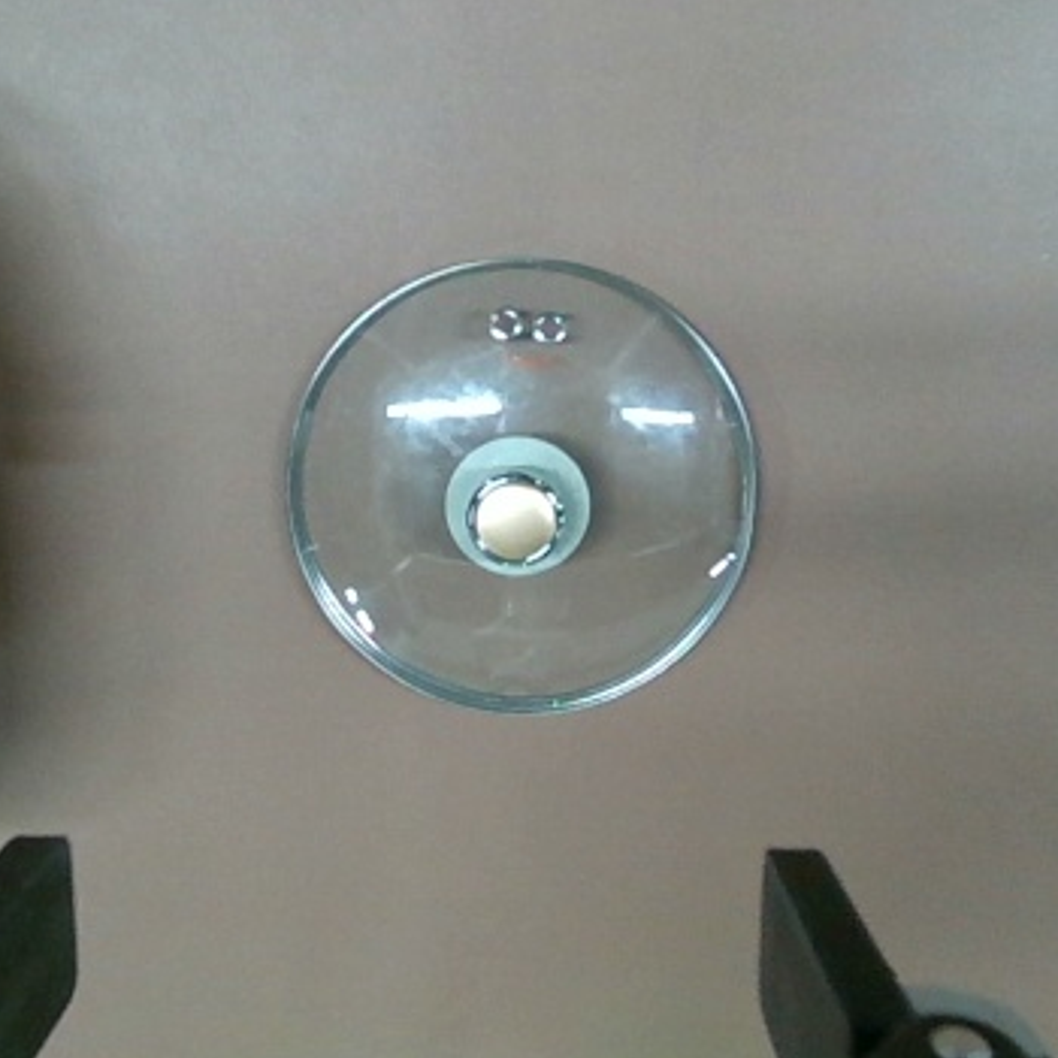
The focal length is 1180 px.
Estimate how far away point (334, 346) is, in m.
0.59
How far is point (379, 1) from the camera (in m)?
0.56
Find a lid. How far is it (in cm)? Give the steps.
Pixel: (527, 470)
Opposite edges: (291, 483), (754, 483)
Size in pixels = 754 - 291 = 463 px
True size ~ 23.9 cm
Depth = focal length * true size / size in pixels = 1180 * 23.9 / 463 = 60.9 cm
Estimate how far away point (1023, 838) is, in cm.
64.2
